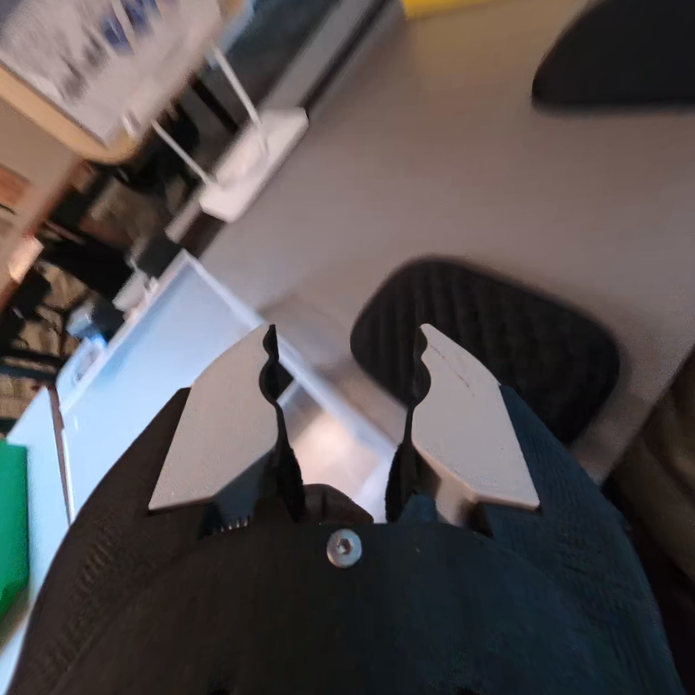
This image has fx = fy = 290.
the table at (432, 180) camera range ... 12 inches
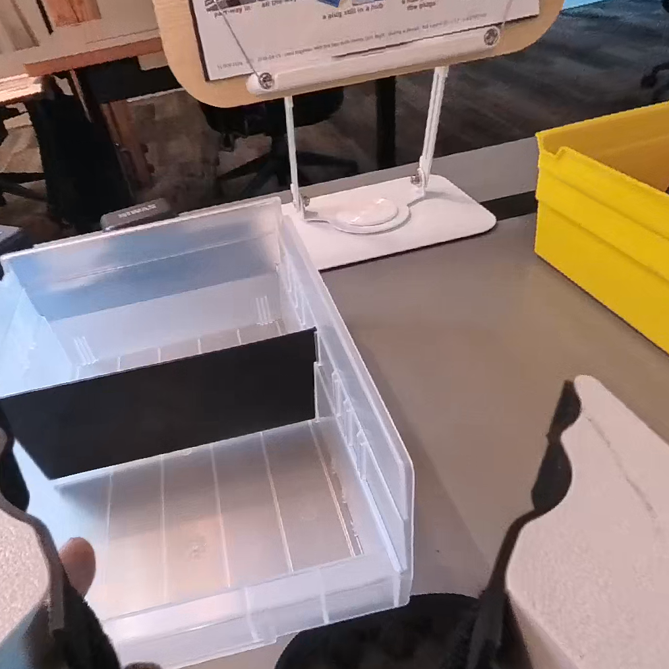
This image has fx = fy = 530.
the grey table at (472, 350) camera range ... 16 inches
